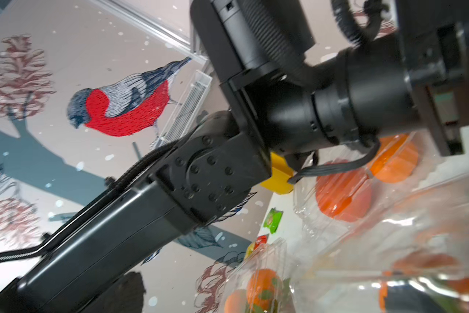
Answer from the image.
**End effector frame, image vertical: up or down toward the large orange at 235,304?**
Down, in the camera frame.

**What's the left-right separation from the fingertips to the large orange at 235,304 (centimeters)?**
Estimate: 4.7 cm to the left.

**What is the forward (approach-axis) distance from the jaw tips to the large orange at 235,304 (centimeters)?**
17.9 cm in the pointing direction.

